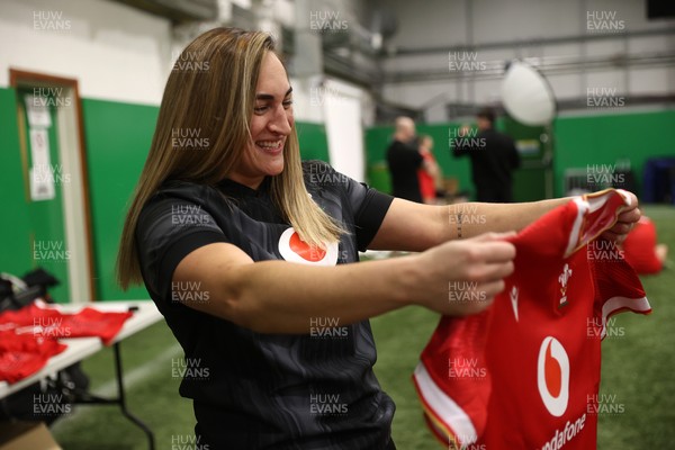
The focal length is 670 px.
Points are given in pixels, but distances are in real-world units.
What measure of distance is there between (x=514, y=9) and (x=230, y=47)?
1529 centimetres

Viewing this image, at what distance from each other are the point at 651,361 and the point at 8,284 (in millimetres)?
3328

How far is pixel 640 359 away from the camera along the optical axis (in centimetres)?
378

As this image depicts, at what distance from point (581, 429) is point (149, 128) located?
17.7 ft

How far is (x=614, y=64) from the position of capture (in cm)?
1448

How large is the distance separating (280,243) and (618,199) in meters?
0.58

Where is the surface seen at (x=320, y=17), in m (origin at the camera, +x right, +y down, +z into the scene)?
(-0.27, -3.21, 10.34)

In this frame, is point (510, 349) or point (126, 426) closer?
point (510, 349)

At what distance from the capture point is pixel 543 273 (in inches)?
43.9

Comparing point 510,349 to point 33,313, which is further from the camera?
point 33,313

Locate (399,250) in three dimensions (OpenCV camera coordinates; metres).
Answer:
(0.13, 0.05, 1.37)

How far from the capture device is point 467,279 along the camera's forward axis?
786 mm

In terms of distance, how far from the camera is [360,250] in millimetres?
1364

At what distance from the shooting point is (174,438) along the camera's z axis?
309 cm

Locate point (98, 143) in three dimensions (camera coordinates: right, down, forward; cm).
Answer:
(-193, -66, 540)

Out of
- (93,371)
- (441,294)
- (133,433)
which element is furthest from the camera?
(93,371)

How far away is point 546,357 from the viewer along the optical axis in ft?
3.83

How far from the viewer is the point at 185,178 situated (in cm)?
112

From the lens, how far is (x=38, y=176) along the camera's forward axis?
16.1ft

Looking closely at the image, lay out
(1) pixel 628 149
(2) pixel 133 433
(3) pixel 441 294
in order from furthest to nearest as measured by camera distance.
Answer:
(1) pixel 628 149 → (2) pixel 133 433 → (3) pixel 441 294

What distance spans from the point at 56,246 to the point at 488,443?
4.75 m

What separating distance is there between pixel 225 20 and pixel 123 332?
17.8ft

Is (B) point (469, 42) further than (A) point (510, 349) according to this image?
Yes
